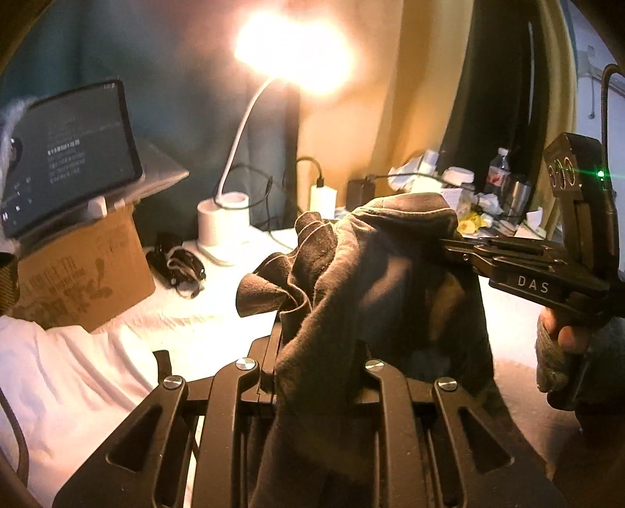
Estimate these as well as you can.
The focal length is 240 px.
- which of point (x=483, y=210) and point (x=112, y=175) does the camera see from farther away
- point (x=483, y=210)
- which of point (x=183, y=217) and point (x=414, y=186) does the camera see from farther away
- point (x=414, y=186)
- which of point (x=508, y=224) and point (x=403, y=240) does the camera see from farther away
- point (x=508, y=224)
